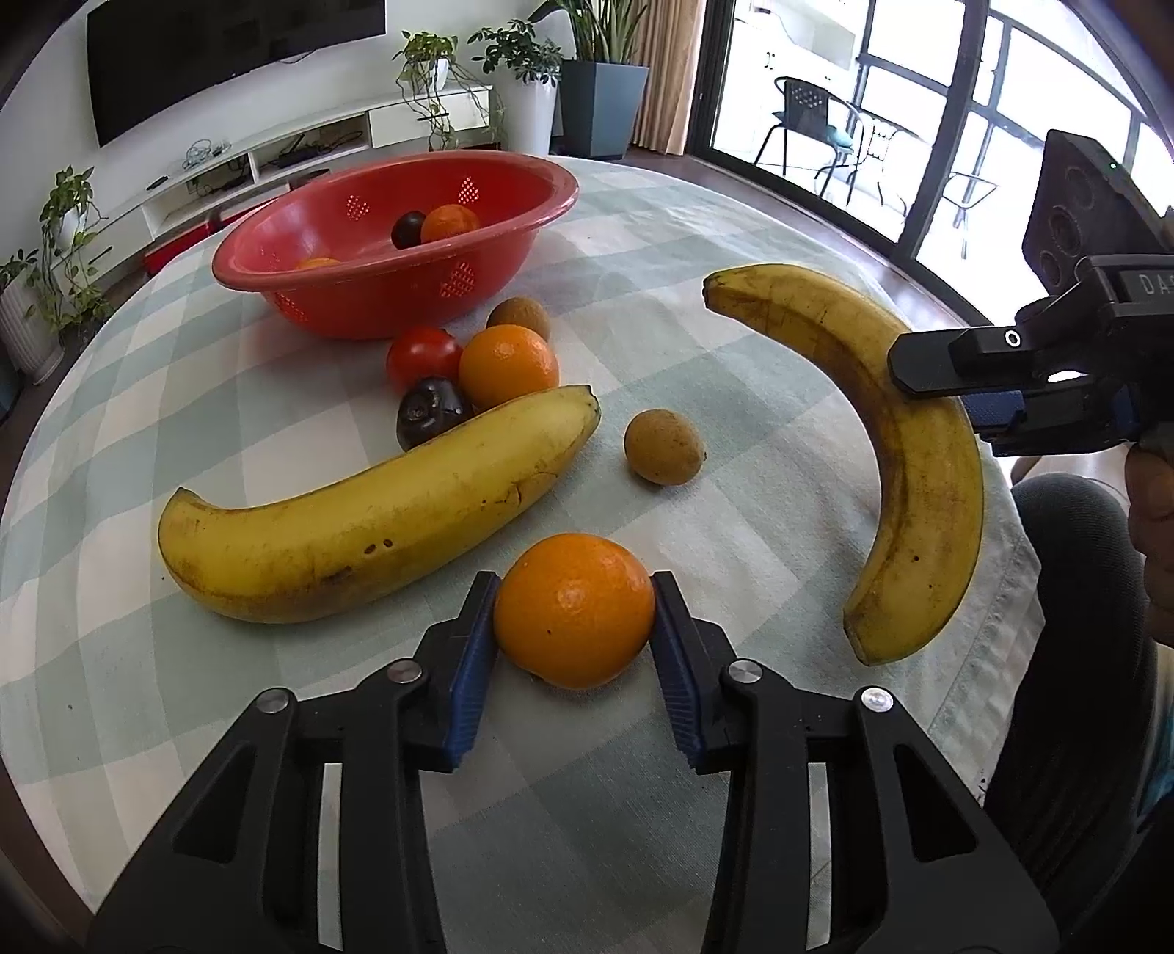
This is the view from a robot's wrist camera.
If depth keying removed only the more distant of the orange at (x=577, y=604) and the kiwi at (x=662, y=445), would the kiwi stay in the picture?
Answer: No
Would the kiwi need a longer hook than the orange at (x=577, y=604) to pull it in to the camera?
Answer: Yes
Zoomed in at the top of this image and scrolling down, which of the orange at (x=577, y=604) or the kiwi comes into view first?
Answer: The kiwi
